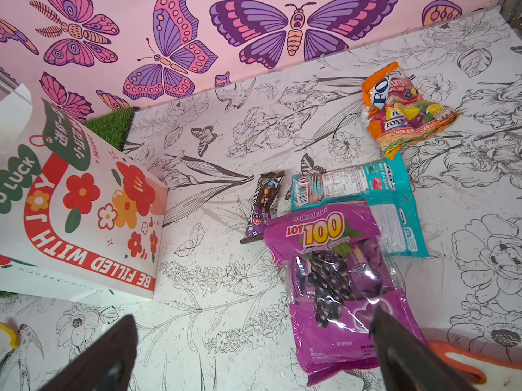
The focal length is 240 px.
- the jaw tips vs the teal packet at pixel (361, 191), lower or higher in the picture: lower
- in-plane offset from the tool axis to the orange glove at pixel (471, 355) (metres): right: 0.208, down: 0.144
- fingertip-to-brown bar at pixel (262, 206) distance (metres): 0.289
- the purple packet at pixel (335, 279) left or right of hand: right
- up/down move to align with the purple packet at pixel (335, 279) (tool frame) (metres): down: 0.097
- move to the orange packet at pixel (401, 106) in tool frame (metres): right: 0.214, up: 0.038, forward: 0.305
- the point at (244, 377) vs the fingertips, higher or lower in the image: lower
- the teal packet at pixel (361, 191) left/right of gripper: right
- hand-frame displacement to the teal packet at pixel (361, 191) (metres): right: 0.146, down: 0.057, forward: 0.235
